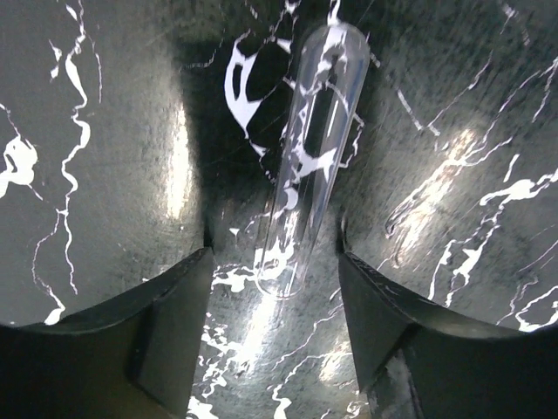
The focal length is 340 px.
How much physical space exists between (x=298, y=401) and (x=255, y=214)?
149mm

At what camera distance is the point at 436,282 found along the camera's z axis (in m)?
0.16

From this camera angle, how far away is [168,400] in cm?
8.7

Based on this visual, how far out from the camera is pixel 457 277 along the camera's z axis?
0.533 feet

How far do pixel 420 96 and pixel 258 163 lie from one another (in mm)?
61

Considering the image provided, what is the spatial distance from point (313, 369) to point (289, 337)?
34 millimetres

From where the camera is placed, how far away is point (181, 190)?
13.5 centimetres

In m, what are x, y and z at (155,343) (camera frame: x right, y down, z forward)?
(-0.028, 0.030, 0.077)

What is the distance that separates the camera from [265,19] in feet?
0.34

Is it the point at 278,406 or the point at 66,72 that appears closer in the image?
the point at 66,72

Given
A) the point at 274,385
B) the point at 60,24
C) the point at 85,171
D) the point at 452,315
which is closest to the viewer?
the point at 452,315

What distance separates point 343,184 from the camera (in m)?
0.13

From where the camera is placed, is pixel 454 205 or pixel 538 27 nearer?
pixel 538 27

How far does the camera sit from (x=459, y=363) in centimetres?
5.3

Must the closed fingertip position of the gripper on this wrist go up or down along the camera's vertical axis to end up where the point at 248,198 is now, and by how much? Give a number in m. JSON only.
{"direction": "up", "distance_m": 0.025}

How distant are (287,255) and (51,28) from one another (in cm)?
11.7

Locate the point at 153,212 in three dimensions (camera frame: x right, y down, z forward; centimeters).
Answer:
(-5.3, 0.0, 14.0)

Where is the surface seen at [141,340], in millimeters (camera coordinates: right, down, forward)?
(-28, 26, 69)

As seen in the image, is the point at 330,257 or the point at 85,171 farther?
the point at 330,257

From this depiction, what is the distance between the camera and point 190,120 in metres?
0.12

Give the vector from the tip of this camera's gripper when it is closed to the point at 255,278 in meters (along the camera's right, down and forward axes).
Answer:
(-0.010, 0.012, 0.012)

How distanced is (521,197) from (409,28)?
0.09 metres

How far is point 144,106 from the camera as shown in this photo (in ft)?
0.38

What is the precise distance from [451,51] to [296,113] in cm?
5.3

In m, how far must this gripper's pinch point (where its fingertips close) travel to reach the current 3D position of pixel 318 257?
0.02

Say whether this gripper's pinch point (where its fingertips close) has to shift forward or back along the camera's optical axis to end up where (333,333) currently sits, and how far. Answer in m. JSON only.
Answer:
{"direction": "forward", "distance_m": 0.035}

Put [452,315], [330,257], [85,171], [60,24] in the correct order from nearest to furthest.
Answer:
1. [452,315]
2. [60,24]
3. [85,171]
4. [330,257]
